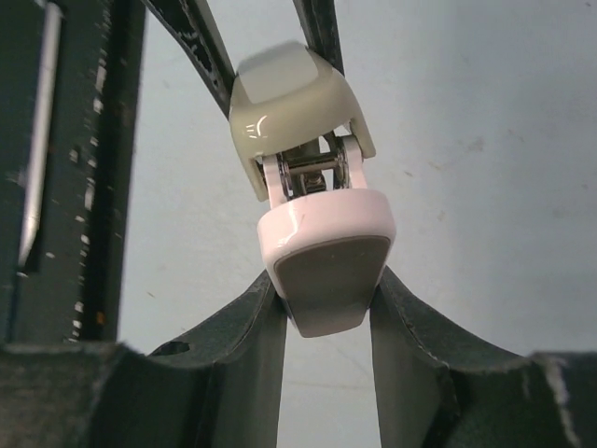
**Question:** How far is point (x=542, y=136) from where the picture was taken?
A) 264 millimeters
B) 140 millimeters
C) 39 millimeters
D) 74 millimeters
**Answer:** A) 264 millimeters

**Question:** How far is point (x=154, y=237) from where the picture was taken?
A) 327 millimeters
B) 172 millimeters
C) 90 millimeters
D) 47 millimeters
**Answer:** A) 327 millimeters

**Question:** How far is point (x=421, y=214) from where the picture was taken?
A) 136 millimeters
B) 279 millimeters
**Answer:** B) 279 millimeters

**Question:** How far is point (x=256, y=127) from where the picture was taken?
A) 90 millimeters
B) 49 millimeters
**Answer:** A) 90 millimeters

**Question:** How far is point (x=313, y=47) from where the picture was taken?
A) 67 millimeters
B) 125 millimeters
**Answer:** B) 125 millimeters

